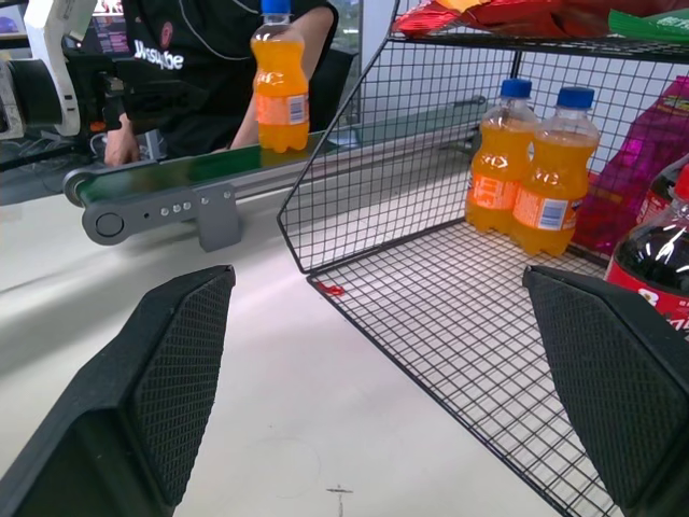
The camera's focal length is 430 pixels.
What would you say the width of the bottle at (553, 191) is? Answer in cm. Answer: The bottle at (553, 191): about 5.0 cm.
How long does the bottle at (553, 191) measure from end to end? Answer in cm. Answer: Roughly 15.5 cm at its longest.
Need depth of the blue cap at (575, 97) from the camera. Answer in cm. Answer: Roughly 36.3 cm.
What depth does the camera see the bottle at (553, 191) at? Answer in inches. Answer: Looks like 15.3 in.
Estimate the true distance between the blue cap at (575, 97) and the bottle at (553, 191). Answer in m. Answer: Estimated: 0.082 m.
